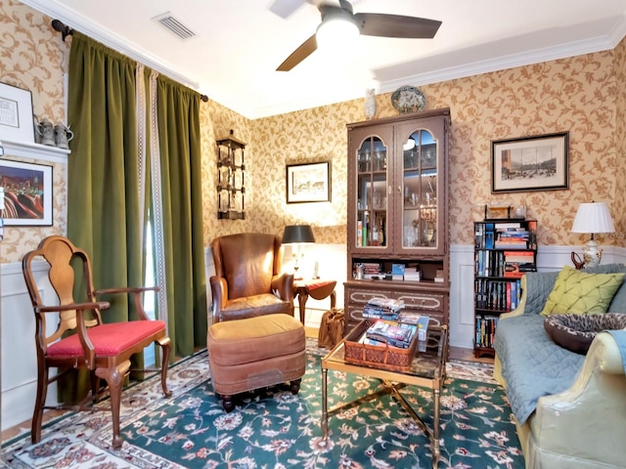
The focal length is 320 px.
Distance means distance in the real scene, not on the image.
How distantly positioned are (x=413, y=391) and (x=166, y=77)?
324 centimetres

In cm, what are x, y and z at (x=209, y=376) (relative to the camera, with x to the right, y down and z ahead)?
(-81, 112, 255)

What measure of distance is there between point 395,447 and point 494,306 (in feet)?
5.37

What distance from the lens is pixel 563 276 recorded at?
2.20 metres

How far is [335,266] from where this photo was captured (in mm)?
3672

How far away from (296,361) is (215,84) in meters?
2.83

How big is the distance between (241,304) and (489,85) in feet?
9.83

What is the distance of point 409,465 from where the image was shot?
1.55m

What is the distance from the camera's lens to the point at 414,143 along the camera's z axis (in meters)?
2.93

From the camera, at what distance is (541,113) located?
2.83 metres

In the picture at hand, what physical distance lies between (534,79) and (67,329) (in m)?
4.08

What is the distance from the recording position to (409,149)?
9.69 ft

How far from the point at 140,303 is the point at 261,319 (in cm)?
88

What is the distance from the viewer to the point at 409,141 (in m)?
2.94

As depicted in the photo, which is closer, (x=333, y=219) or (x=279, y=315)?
(x=279, y=315)

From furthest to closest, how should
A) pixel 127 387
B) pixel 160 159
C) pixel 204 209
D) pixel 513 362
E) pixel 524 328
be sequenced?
pixel 204 209
pixel 160 159
pixel 127 387
pixel 524 328
pixel 513 362

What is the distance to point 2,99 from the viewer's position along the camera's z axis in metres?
1.90

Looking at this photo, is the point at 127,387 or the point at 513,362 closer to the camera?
the point at 513,362

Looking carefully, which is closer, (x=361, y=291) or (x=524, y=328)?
(x=524, y=328)

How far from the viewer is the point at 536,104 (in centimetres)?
284

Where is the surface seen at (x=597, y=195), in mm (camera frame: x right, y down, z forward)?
(2348, -319, 2678)

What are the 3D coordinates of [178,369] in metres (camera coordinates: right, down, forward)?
(-1.11, 1.12, 2.68)

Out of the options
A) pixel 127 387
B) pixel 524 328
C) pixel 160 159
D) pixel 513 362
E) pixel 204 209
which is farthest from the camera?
pixel 204 209
